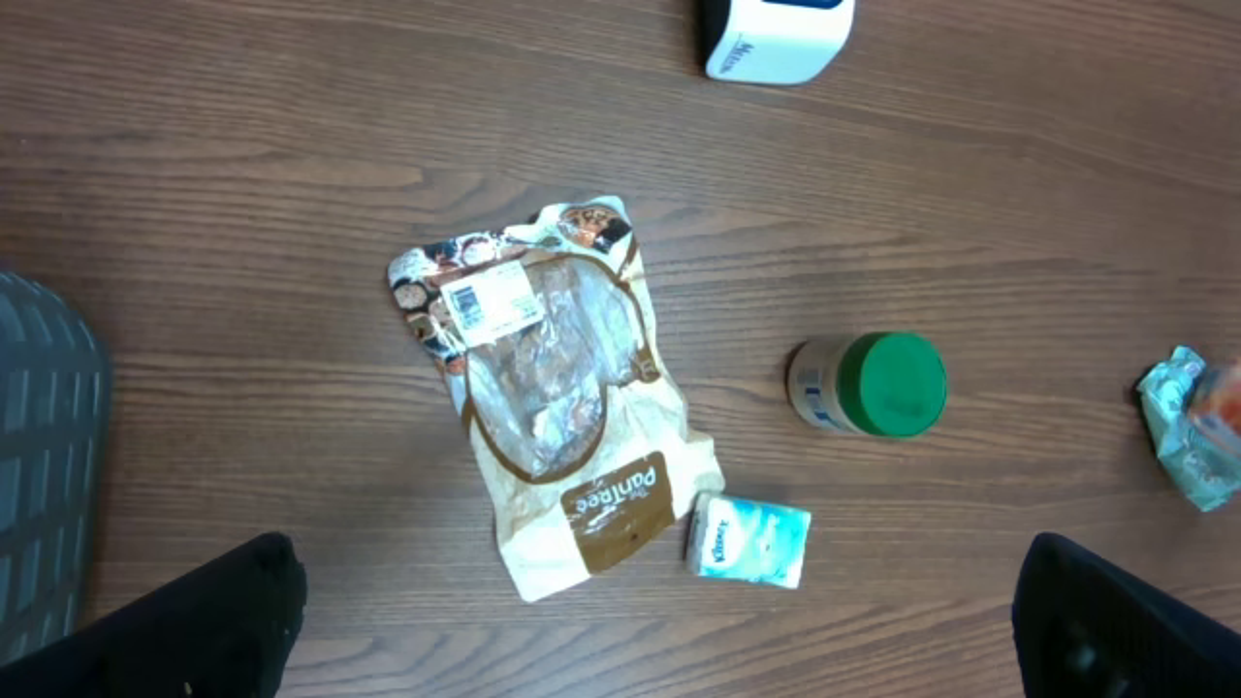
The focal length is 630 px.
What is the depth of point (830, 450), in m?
0.463
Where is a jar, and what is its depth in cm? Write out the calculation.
Position in the image: (867, 380)
Edges: (788, 384), (947, 384)
Size in the image = 947 - 788 = 159 px
Real size: about 10.0 cm
Depth = focal length * real size / size in the image = 630 * 10.0 / 159 = 39.6 cm
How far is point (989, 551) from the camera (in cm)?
50.2
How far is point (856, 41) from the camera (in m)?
0.482
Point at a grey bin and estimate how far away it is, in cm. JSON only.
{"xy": [53, 357], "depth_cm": 25.3}
